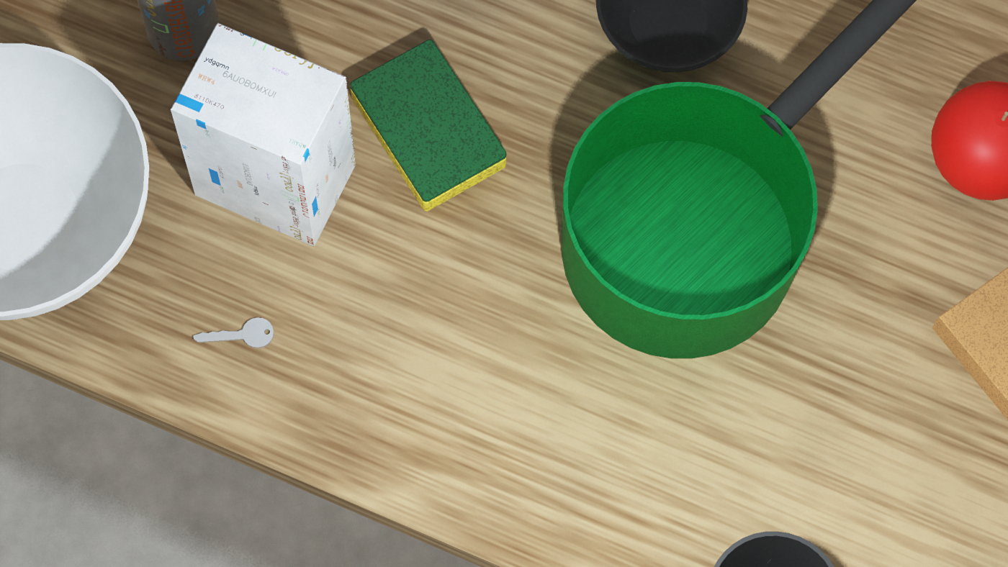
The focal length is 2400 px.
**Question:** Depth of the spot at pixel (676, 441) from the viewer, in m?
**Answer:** approximately 1.65 m

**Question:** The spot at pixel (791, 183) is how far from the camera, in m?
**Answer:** approximately 1.66 m

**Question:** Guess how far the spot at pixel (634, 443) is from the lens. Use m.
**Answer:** approximately 1.65 m

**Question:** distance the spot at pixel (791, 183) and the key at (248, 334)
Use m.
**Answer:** approximately 0.39 m

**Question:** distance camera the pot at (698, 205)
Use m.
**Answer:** approximately 1.70 m

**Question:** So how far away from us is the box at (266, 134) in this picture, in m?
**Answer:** approximately 1.55 m

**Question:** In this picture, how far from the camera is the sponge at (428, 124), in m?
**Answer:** approximately 1.69 m

